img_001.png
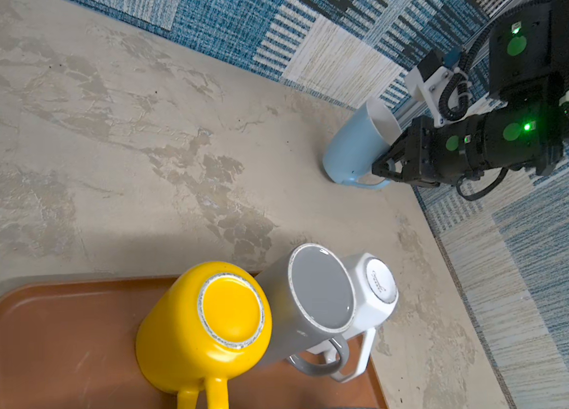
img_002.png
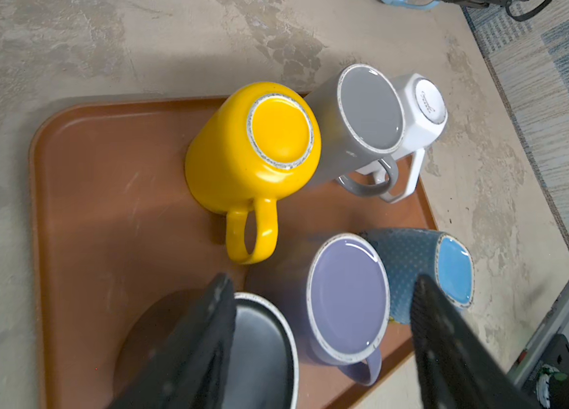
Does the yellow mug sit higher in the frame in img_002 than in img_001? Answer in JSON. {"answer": "yes"}
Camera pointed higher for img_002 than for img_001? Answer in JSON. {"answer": "no"}
